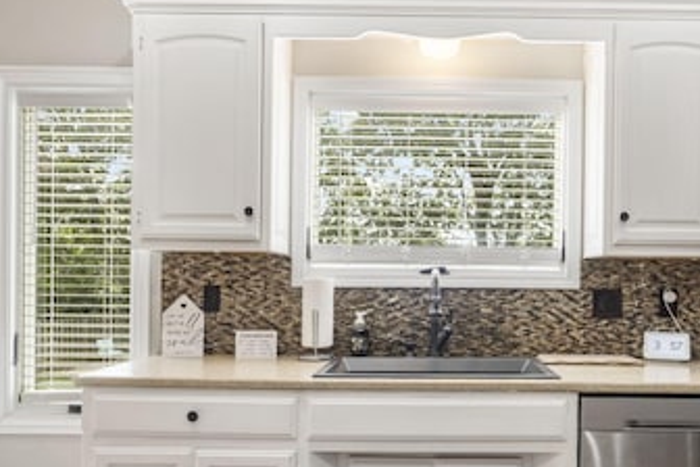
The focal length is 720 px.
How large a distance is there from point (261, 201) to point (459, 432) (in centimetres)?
110

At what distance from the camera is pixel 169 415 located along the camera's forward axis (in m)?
2.35

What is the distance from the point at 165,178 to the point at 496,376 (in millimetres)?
1403

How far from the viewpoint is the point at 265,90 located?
272cm

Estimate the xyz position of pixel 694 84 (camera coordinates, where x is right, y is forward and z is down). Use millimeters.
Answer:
(1263, 2550, -546)

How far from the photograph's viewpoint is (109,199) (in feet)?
10.5

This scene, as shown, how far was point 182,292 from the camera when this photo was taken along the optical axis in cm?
305

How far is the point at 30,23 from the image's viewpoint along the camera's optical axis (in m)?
3.25

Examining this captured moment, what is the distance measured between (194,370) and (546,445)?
47.6 inches

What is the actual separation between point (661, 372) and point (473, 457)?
0.74 metres

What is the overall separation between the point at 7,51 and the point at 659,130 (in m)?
2.66

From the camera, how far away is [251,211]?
2.68 metres

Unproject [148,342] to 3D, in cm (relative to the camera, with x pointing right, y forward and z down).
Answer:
(-82, 309, 46)

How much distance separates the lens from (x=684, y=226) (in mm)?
2523

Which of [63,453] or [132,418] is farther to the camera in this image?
[63,453]

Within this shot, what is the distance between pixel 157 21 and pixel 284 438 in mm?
1564

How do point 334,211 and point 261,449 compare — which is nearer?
point 261,449

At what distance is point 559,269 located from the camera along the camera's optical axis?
292 centimetres

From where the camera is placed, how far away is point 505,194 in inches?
118

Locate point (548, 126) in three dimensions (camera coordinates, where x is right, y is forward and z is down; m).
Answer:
(0.84, 2.99, -0.45)

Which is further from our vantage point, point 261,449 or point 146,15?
point 146,15
